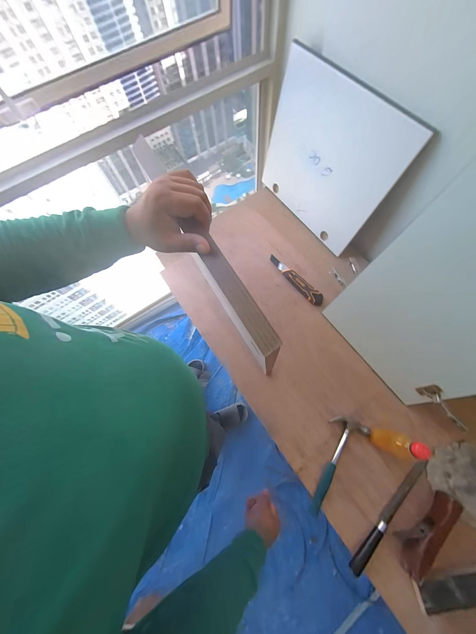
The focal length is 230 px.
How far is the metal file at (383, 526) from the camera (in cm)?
54.5
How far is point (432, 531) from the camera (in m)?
0.500
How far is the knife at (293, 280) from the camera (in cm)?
76.5
